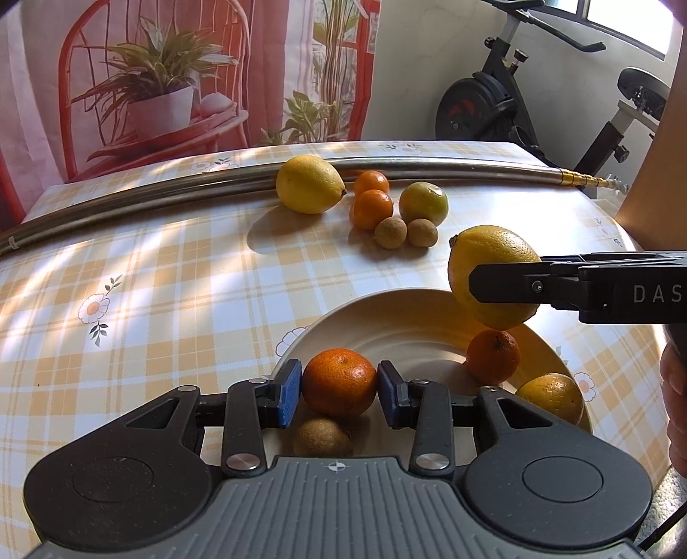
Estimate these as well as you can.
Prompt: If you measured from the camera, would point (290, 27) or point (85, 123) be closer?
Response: point (85, 123)

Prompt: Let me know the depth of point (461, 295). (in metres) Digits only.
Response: 0.169

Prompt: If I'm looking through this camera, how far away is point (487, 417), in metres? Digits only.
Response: 0.076

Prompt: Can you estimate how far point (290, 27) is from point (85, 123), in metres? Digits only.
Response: 0.508

